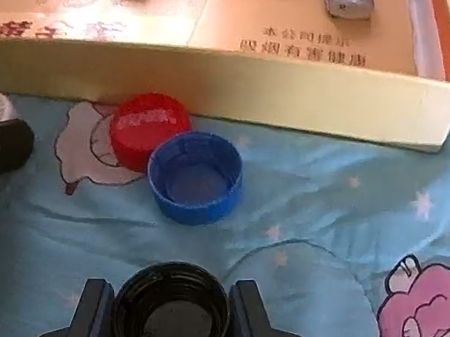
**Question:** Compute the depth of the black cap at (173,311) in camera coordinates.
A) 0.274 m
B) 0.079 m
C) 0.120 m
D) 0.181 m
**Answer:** C) 0.120 m

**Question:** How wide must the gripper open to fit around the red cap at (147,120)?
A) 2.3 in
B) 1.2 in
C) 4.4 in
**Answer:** B) 1.2 in

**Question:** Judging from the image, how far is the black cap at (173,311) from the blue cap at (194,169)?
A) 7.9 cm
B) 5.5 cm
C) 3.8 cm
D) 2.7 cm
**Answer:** B) 5.5 cm

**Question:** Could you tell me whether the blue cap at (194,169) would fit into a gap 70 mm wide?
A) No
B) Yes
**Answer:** B) Yes

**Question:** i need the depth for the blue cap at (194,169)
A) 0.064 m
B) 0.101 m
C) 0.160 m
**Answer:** C) 0.160 m

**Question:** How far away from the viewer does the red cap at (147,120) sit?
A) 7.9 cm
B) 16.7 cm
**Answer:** B) 16.7 cm

